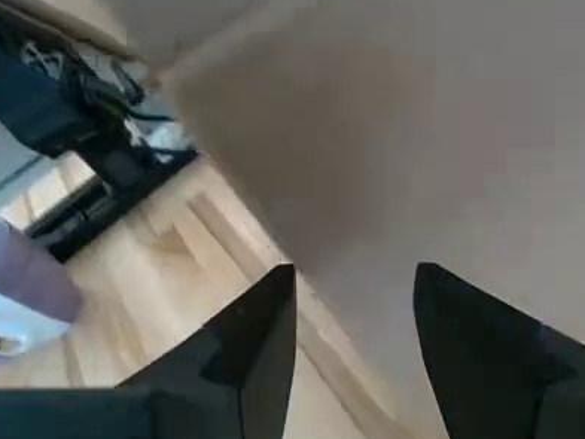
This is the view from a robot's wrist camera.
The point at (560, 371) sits 0.060 m from the camera.
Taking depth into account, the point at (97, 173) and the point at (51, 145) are 0.075 m apart.
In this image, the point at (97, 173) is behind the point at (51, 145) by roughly 0.072 m.
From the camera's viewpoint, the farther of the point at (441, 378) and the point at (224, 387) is the point at (441, 378).
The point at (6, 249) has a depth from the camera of 0.440 m.
